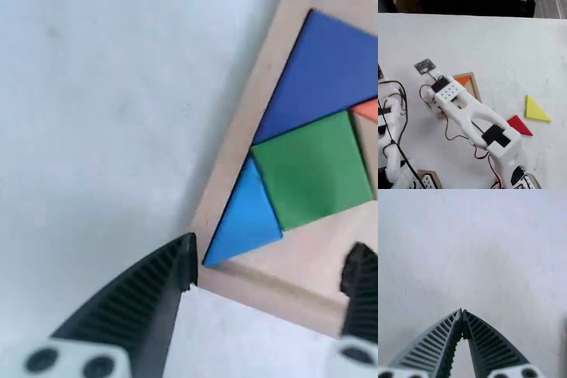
Between the small light blue triangle at pixel column 246, row 212 and the green square at pixel column 312, row 169, the distance is 33 mm.
The camera sees the dark blue triangle at pixel column 344, row 71 at a depth of 136 mm.
The camera sees the square wooden tray at pixel column 248, row 106 at a depth of 144 mm.
